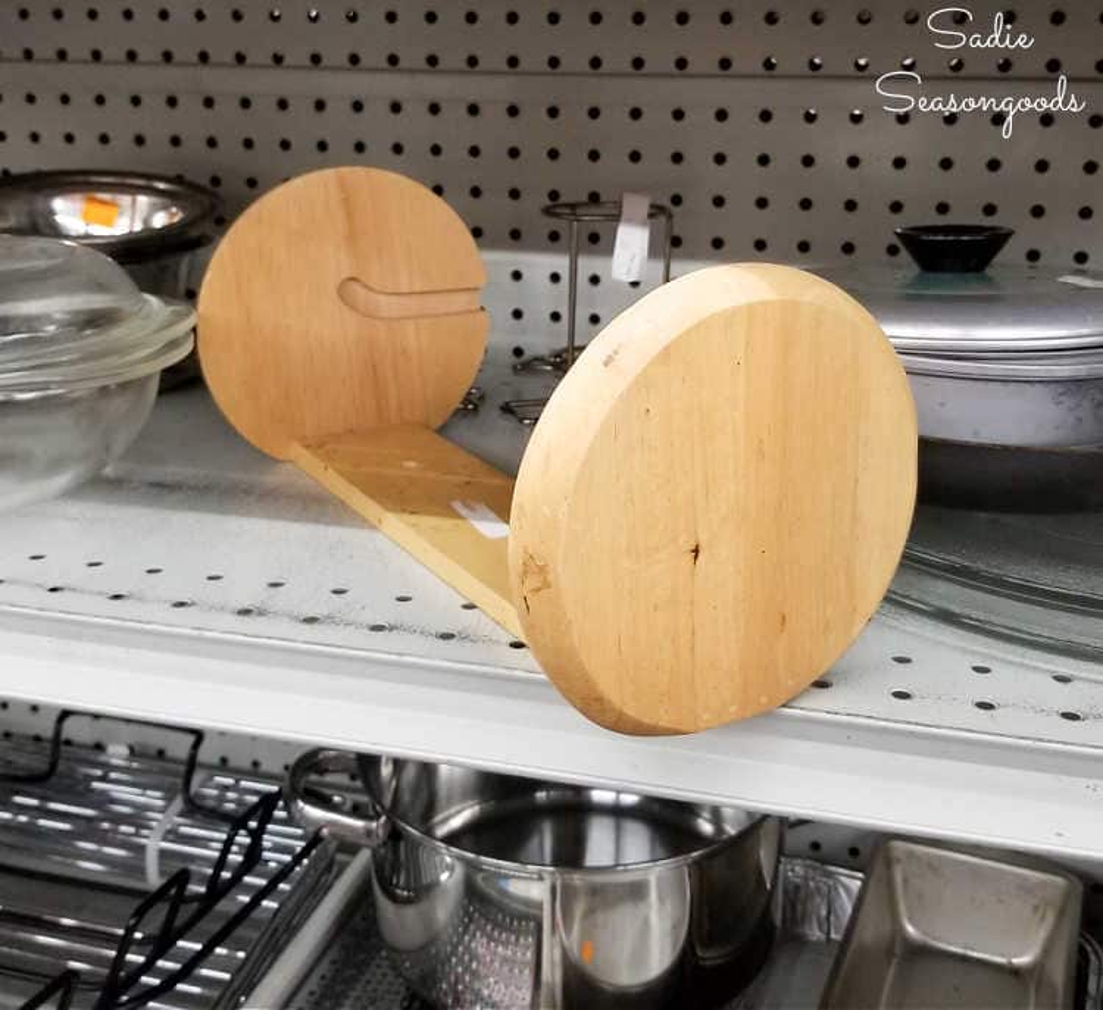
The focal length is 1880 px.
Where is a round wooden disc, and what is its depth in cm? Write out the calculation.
Position in the image: (712, 499)
Opposite edges: (602, 724), (827, 283)
Span in the image = sqrt((827 - 602)^2 + (724 - 283)^2) = 495 px
True span: about 17.5 cm
Depth = focal length * true span / span in the image = 1880 * 17.5 / 495 = 66.5 cm
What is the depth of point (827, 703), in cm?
71.3
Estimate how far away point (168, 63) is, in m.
1.102
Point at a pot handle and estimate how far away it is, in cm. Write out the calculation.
Position in the image: (330, 804)
Opposite edges: (296, 759), (374, 847)
Span in the image = sqrt((374 - 296)^2 + (847 - 759)^2) = 118 px
True span: about 6.1 cm
Depth = focal length * true span / span in the image = 1880 * 6.1 / 118 = 97.2 cm
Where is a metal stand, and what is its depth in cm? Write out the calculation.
Position in the image: (572, 347)
Opposite edges: (516, 418), (619, 203)
Span in the image = sqrt((619 - 516)^2 + (418 - 203)^2) = 238 px
True span: about 12.4 cm
Depth = focal length * true span / span in the image = 1880 * 12.4 / 238 = 97.9 cm
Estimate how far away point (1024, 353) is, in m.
0.744
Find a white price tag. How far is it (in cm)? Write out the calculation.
Position in the image: (631, 237)
Opposite edges: (627, 280), (637, 193)
Span in the image = sqrt((637 - 627)^2 + (280 - 193)^2) = 88 px
True span: about 4.5 cm
Depth = focal length * true span / span in the image = 1880 * 4.5 / 88 = 96.1 cm
